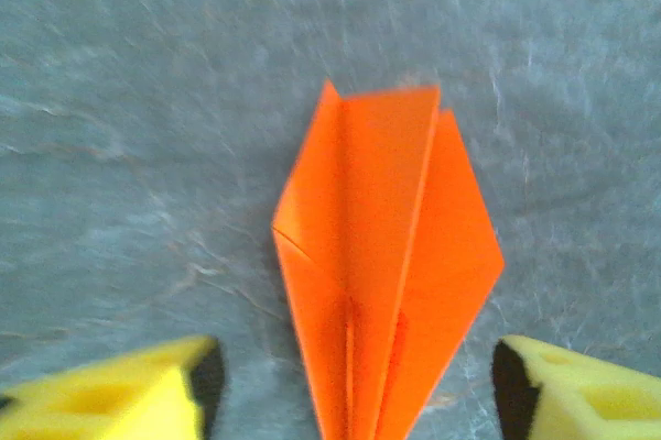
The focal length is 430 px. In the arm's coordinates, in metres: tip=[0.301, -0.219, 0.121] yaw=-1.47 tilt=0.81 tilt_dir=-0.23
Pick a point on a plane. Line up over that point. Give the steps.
Plane: at (380, 265)
Where the gripper would land: (277, 348)
Gap right in the image ≈ 0.039 m
Gap up in the image ≈ 0.033 m
Image right, in the arm's axes = (cos(yaw), sin(yaw)) = (cos(-1.47), sin(-1.47)) = (0.101, -0.995)
Image up, in the arm's axes = (-sin(yaw), cos(yaw)) = (0.995, 0.101)
Move = gap right · image right + gap up · image up = 0.039 · (0.101, -0.995) + 0.033 · (0.995, 0.101) = (0.037, -0.035) m
Goal = tip + move = (0.301, -0.219) + (0.037, -0.035) = (0.338, -0.254) m
Length of the move = √(0.037² + (-0.035)²) = 0.051 m
Lined up to begin with (within 0.02 m)? 0.051 ≥ 0.02, so no
